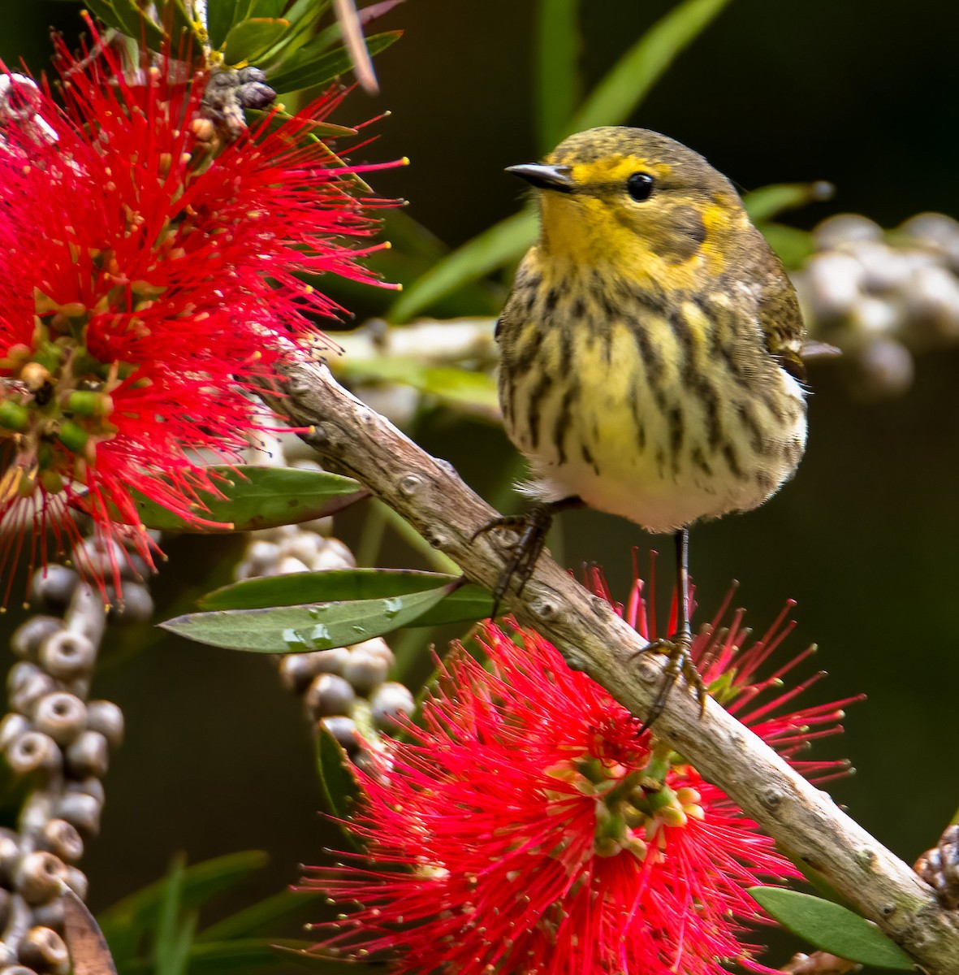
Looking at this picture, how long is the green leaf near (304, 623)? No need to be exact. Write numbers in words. three centimetres
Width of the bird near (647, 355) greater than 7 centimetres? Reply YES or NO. NO
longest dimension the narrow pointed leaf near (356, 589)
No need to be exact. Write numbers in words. three centimetres
